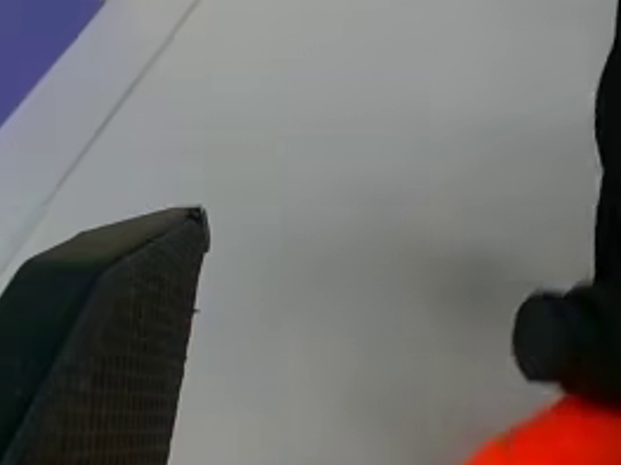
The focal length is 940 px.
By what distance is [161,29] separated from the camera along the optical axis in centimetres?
31.8

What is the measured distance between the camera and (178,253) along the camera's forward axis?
0.094 metres

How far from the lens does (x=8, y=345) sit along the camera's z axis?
0.070 m

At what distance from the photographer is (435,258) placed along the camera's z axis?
181 mm

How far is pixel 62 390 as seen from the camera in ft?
0.226

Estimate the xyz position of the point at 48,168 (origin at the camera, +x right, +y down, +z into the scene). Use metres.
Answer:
(-0.085, -0.021, 0.318)

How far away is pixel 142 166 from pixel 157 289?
19.6cm

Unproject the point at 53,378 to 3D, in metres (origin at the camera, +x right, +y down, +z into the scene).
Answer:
(-0.017, 0.010, 0.068)

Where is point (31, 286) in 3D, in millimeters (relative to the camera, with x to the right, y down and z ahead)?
(-21, 4, 76)

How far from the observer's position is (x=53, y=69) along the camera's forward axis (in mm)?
356

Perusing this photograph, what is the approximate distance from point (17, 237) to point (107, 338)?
9.59 inches

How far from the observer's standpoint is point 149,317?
8.6 centimetres

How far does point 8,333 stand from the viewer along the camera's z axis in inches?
2.81

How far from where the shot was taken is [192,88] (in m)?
0.285
